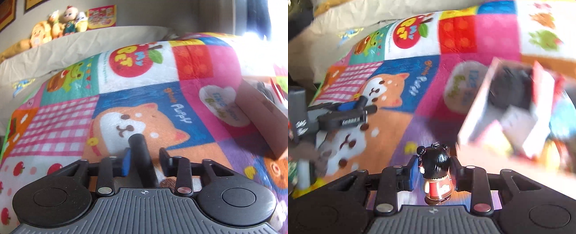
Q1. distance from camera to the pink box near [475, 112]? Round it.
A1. About 22 cm.

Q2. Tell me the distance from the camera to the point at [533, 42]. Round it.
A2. About 28 cm.

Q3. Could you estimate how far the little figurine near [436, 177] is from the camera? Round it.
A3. About 13 cm.

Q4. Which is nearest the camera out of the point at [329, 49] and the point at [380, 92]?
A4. The point at [380, 92].

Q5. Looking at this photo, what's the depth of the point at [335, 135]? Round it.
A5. About 33 cm.

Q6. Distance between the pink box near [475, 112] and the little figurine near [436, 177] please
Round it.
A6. About 12 cm.

